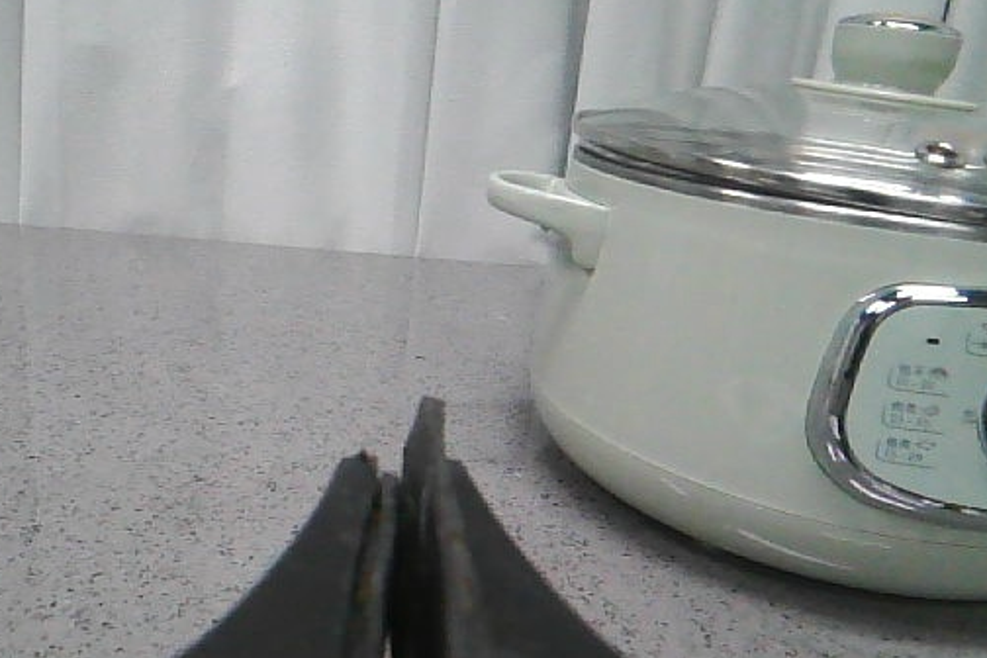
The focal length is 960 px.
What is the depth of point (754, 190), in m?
0.308
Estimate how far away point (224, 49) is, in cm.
73.6
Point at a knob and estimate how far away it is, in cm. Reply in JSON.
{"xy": [895, 53], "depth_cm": 36.7}
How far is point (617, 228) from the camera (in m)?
0.347
